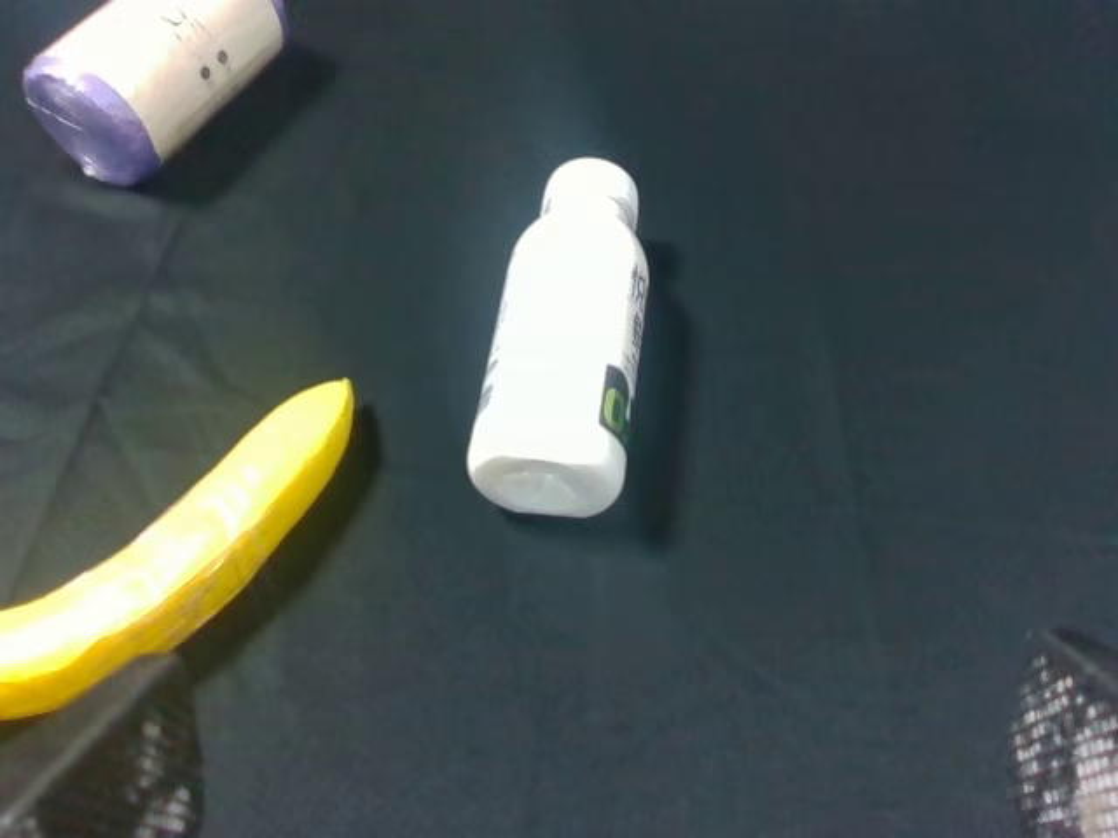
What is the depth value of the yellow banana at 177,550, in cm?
35.6 cm
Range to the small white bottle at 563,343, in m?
0.398 m
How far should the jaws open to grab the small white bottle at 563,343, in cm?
5.8 cm
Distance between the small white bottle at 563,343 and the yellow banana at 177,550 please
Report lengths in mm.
153 mm
